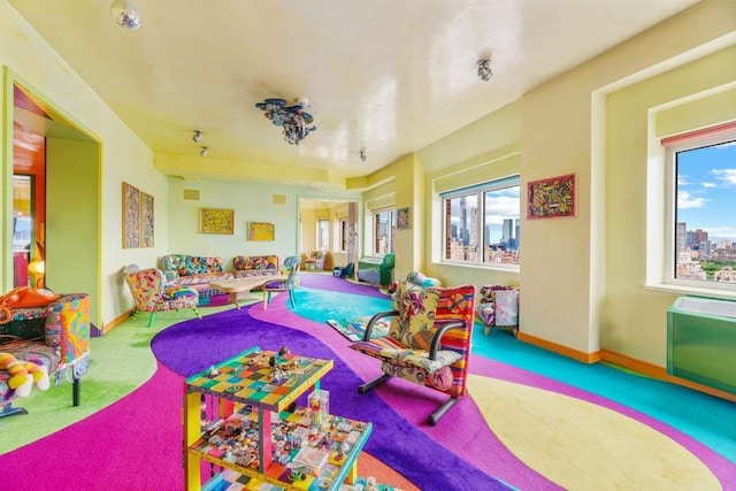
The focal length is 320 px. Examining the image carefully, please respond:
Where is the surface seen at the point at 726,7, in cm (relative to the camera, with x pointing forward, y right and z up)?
(214, 242, 161)

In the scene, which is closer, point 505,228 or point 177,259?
point 505,228

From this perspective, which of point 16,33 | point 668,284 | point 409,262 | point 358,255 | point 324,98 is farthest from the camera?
point 358,255

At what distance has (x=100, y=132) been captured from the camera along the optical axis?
3.60m

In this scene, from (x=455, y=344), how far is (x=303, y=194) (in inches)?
253

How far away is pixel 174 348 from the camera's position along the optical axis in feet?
10.8

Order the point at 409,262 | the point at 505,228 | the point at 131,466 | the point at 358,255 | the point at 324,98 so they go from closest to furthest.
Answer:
the point at 131,466, the point at 324,98, the point at 505,228, the point at 409,262, the point at 358,255

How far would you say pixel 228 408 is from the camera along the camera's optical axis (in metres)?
1.61

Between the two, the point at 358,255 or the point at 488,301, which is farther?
the point at 358,255

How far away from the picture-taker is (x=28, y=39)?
7.64 ft

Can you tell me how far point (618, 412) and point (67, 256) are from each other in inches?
210

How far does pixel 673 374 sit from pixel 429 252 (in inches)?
151

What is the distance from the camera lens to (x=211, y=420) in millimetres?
1738

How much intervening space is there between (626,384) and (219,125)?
5.41m

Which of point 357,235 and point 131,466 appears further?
point 357,235

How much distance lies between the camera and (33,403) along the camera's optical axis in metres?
2.21

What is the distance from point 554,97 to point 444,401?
3090 mm

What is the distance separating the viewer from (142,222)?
5082mm

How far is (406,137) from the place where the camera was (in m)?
5.02

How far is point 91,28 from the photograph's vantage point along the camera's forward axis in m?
2.37

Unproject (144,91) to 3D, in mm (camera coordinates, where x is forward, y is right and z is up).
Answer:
(3410, -2406, 1658)

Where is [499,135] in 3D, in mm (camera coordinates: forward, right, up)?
(4250, 1765, 1480)

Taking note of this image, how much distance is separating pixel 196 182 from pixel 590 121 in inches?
278
